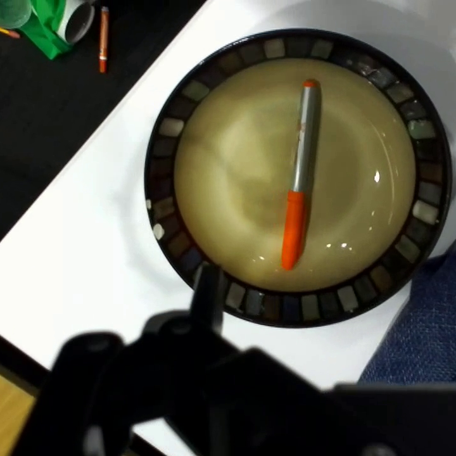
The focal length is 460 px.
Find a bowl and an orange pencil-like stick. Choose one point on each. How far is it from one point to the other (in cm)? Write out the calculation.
Bowl: at (220, 157), depth ≈ 33.7 cm
Orange pencil-like stick: at (310, 99), depth ≈ 32.3 cm
Offset across the image ≈ 7.4 cm
Depth offset = 33.7 − 32.3 = 1.4 cm
Total distance = √(offset across the image² + depth offset²) = √(7.4² + 1.4²) = 7.5 cm
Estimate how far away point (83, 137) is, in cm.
100.0
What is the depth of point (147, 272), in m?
0.385
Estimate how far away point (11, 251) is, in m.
0.377
